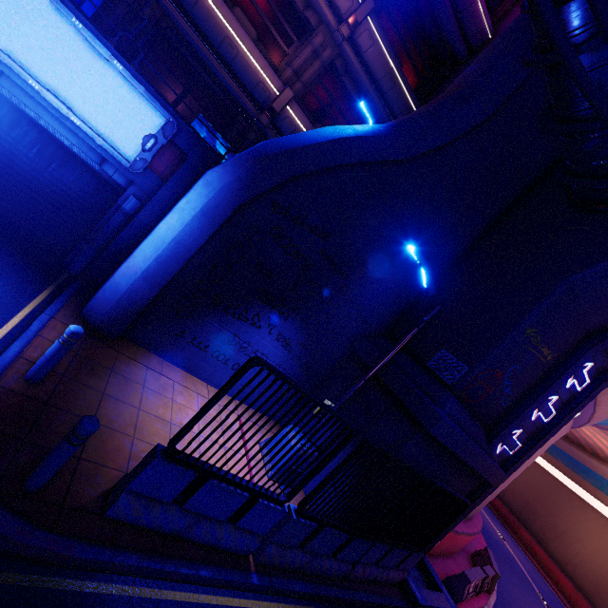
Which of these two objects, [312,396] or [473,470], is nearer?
[312,396]

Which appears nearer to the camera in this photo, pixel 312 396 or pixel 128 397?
pixel 312 396

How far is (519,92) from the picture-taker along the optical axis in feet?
26.5

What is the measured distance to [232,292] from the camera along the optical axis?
7645mm

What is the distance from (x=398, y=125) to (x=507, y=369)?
6627 millimetres

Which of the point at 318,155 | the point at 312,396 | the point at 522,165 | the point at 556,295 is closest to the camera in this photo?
the point at 312,396

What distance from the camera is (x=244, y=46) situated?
36.8 feet

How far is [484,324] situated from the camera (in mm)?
7809

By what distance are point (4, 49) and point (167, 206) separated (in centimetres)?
383

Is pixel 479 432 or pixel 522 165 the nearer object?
pixel 479 432

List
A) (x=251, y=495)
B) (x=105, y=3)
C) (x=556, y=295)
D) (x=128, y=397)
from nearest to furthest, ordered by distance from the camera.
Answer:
(x=251, y=495) → (x=128, y=397) → (x=556, y=295) → (x=105, y=3)

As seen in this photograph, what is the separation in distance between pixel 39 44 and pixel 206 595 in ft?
32.9

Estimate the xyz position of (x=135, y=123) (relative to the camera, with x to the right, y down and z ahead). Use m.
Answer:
(-3.79, -4.06, 6.82)

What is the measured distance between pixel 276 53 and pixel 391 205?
9674mm

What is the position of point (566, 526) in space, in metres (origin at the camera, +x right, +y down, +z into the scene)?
(25.87, 21.94, 29.94)

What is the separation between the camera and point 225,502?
179 inches

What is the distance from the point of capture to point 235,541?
482 cm

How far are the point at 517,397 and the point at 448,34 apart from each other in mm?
16137

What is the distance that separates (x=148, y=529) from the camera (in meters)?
4.20

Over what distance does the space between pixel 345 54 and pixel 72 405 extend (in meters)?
15.7

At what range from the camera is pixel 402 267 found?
9086 mm

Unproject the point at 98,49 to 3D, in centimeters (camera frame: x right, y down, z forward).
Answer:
(-409, -505, 604)

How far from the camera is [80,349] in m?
5.86
